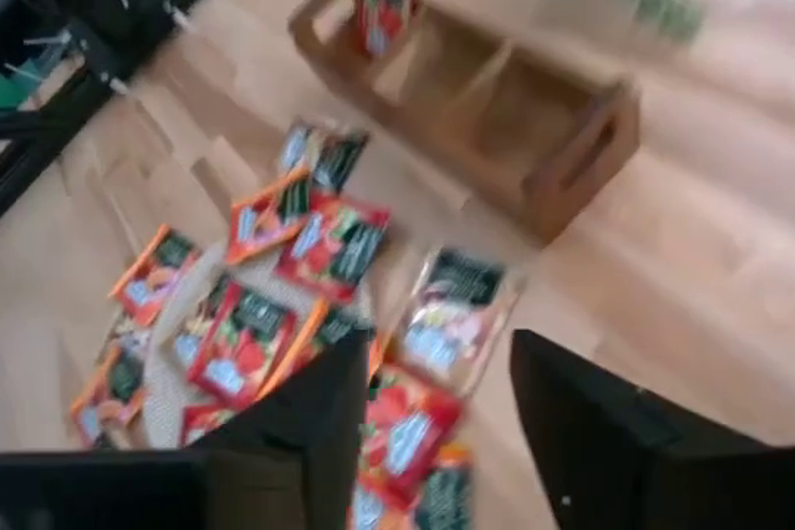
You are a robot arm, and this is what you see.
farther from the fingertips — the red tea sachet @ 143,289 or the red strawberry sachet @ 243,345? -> The red tea sachet.
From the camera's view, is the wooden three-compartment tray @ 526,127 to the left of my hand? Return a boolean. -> False
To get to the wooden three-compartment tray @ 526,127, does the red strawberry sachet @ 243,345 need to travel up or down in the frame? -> Up.
